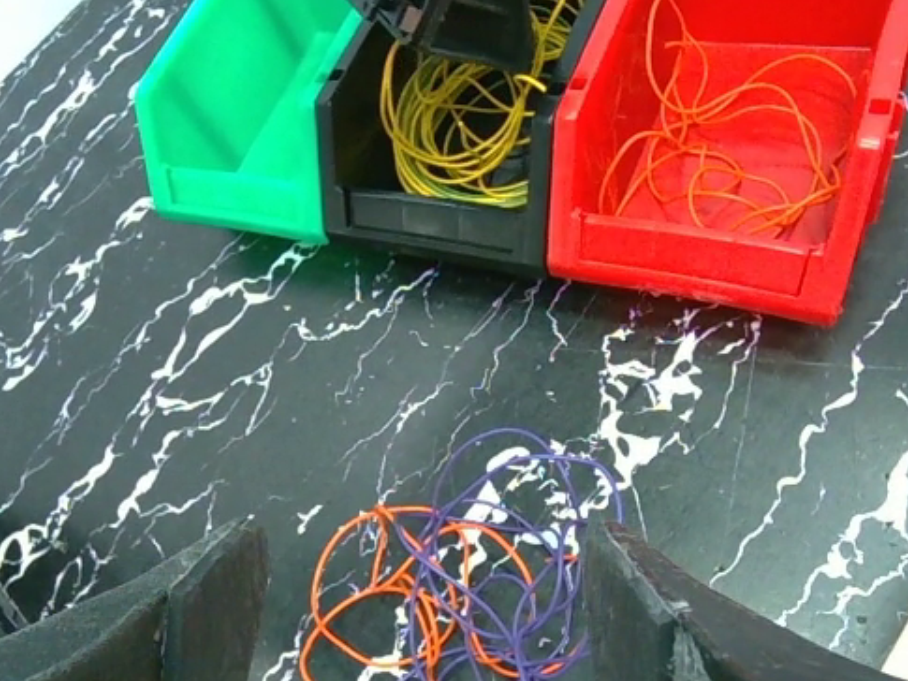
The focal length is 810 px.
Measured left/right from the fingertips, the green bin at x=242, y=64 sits 11.7 centimetres left.
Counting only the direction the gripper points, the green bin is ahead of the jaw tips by 39.6 centimetres.
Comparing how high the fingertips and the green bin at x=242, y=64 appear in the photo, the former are lower.
